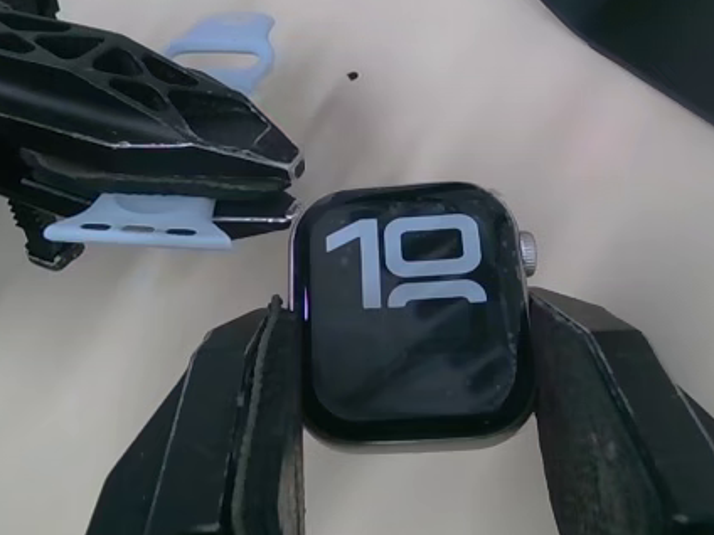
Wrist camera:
measured depth of the spot at pixel [261, 140] ... 11.1 centimeters
nearest pick (the spot at pixel [632, 391], the spot at pixel [186, 184]) ... The spot at pixel [632, 391]
estimated 3D distance, the spot at pixel [563, 322] to the spot at pixel [632, 391] ... 1.9 centimeters
less depth (the spot at pixel [130, 49] vs the spot at pixel [526, 103]) ... The spot at pixel [130, 49]
